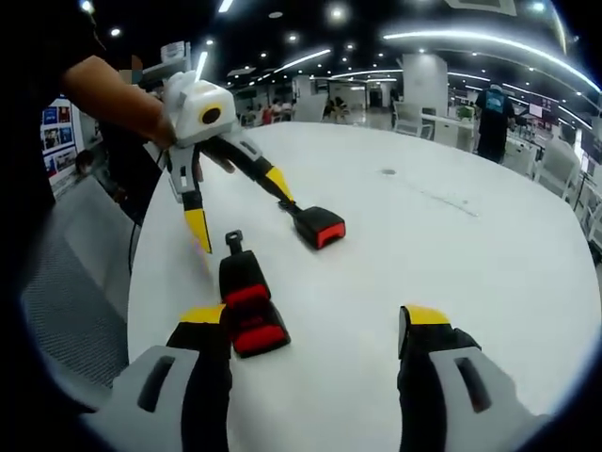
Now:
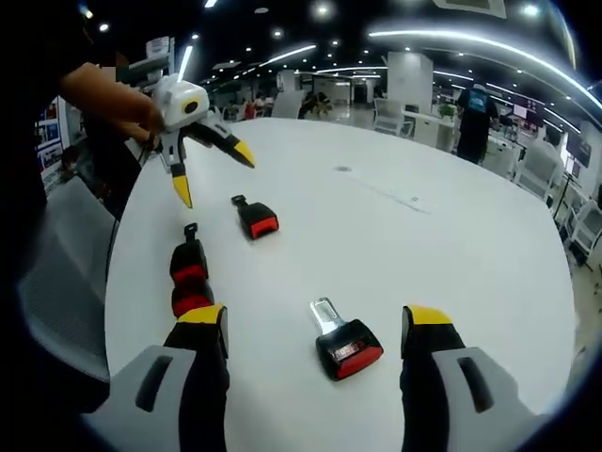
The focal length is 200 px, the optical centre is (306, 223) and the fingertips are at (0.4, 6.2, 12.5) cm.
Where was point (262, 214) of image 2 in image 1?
[329, 220]
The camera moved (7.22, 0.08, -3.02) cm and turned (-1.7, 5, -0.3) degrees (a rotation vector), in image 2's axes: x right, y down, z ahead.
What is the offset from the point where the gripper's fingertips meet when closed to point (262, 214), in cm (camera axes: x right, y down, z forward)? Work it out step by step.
Same point in image 1: (329, 220)
Lens distortion: small
With the camera's turn undone = (329, 220) rotated by (1.7, -5, 0.3) degrees = (311, 214)
Parallax in x = 311 - 262 = 49 px
Pixels from centre = 311 - 306 = 5 px
Depth = (focal length * move right - pixels from centre * move ahead) / parallax = (200 * 7.22 - 5 * (-3.02)) / 49 = (1444 - (-15.1)) / 49 = 1459.1 / 49 = 29.8 cm
Right of the camera ≈ -6.7 cm
Down from the camera ≈ -1.4 cm
From the fingertips = (right, down, depth) - fingertips = (-6.7, -1.4, 29.8) - (0.4, 6.2, 12.5) = (-7.1, -7.6, 17.3) cm
Between the fingers? no
